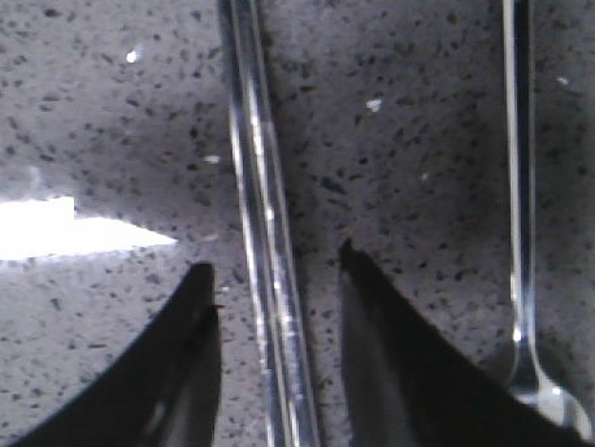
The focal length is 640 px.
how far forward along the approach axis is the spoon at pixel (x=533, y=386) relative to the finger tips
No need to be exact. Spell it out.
Thirty-three millimetres
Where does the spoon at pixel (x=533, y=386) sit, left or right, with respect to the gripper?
Right
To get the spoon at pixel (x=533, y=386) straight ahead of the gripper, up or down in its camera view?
Down
